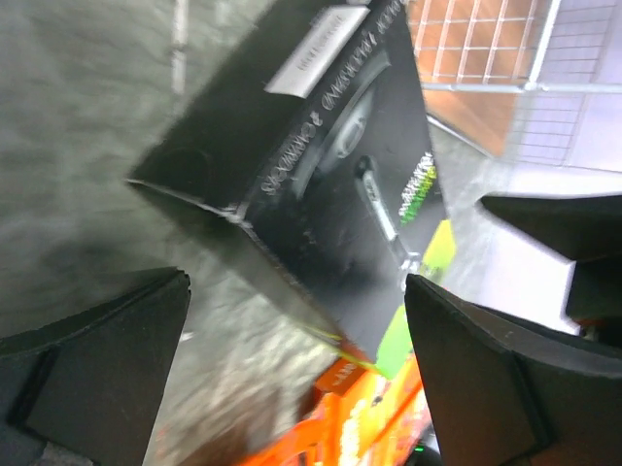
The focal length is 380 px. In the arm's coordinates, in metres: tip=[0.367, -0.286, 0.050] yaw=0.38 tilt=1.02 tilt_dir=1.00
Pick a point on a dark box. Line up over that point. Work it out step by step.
Dark box: at (305, 146)
Where the gripper would land: (294, 280)
Offset right in the image ≈ -0.018 m, ignoring height (the point only appears right of the landing spot because of the viewpoint)
Offset up in the image ≈ 0.055 m
Image right, in the arm's axes = (cos(yaw), sin(yaw)) = (cos(0.38), sin(0.38)) = (0.929, 0.371)
Image up, in the arm's axes = (-sin(yaw), cos(yaw)) = (-0.371, 0.929)
Move = offset right × image right + offset up × image up = -0.018 × (0.929, 0.371) + 0.055 × (-0.371, 0.929) = (-0.037, 0.044) m
New position = tip + move = (0.367, -0.286) + (-0.037, 0.044) = (0.330, -0.242) m
Length of the move = √((-0.037)² + 0.044²) = 0.057 m
Lined up already (within 0.02 m)? 0.057 ≥ 0.02, so no
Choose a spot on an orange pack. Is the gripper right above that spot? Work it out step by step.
Orange pack: at (367, 419)
Where the gripper would land: (294, 280)
Offset right in the image ≈ 0.109 m
Offset up in the image ≈ -0.175 m
Image right, in the arm's axes = (cos(yaw), sin(yaw)) = (cos(0.38), sin(0.38)) = (0.929, 0.371)
Image up, in the arm's axes = (-sin(yaw), cos(yaw)) = (-0.371, 0.929)
Move = offset right × image right + offset up × image up = 0.109 × (0.929, 0.371) + (-0.175) × (-0.371, 0.929) = (0.166, -0.122) m
New position = tip + move = (0.367, -0.286) + (0.166, -0.122) = (0.533, -0.408) m
Length of the move = √(0.166² + (-0.122)²) = 0.206 m
Lined up (within 0.02 m)? 0.206 ≥ 0.02, so no
